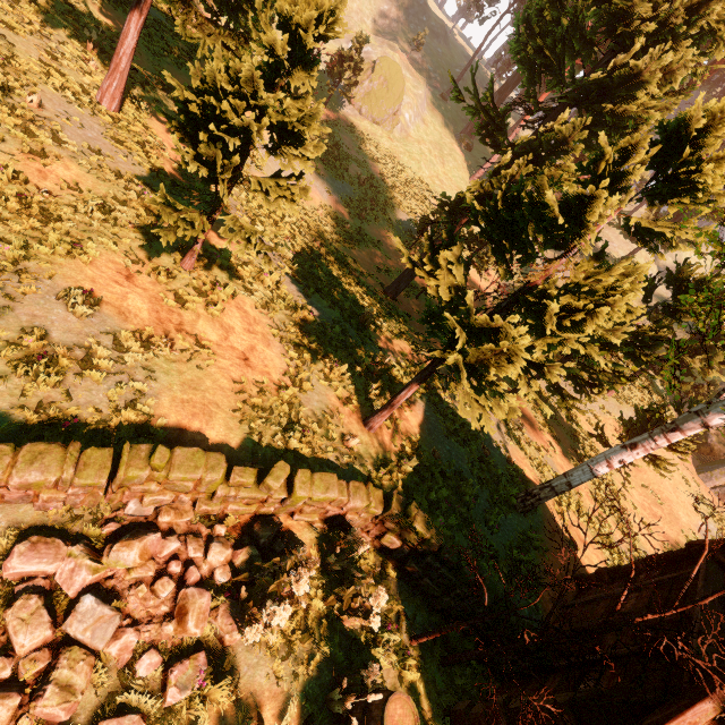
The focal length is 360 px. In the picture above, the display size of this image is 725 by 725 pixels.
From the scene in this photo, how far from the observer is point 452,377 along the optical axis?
844 centimetres

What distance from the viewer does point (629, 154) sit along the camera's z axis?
5.77 m

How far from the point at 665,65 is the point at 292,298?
13.6 metres

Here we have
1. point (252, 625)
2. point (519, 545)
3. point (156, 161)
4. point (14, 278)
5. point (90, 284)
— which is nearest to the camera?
point (252, 625)

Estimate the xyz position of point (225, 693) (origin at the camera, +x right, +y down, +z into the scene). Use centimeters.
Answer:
(-164, 399, 436)

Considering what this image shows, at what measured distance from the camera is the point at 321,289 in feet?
43.8

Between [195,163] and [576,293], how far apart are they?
7116mm

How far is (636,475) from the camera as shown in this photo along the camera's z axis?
22297mm

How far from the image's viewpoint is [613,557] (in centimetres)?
1445

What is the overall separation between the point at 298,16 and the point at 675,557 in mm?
15099

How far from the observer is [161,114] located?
23.1 feet

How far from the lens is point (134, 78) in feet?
46.3

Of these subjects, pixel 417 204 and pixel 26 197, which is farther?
pixel 417 204

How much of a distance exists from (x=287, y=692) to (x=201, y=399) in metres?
4.78

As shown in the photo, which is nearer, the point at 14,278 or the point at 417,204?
the point at 14,278

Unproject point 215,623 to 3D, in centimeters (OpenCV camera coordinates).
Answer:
(-193, 343, 476)

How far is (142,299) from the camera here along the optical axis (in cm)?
765

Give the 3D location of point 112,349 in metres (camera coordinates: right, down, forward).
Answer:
(-4.41, -0.23, 6.41)

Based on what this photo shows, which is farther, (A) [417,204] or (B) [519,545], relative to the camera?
(A) [417,204]

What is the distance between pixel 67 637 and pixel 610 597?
1166 centimetres

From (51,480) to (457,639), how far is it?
7.35 metres

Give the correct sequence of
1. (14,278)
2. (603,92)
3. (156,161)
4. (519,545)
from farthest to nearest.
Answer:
1. (603,92)
2. (156,161)
3. (519,545)
4. (14,278)

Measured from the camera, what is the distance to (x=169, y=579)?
466 centimetres
